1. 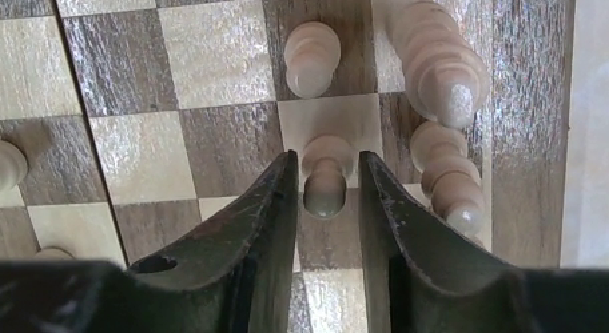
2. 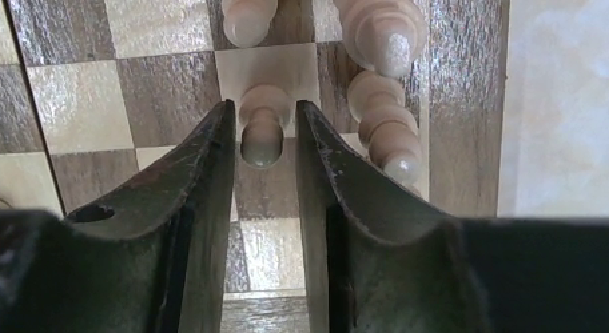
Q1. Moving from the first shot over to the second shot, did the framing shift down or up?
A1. Down.

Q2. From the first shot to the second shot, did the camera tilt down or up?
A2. Down.

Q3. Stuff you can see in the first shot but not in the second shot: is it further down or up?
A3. Up.

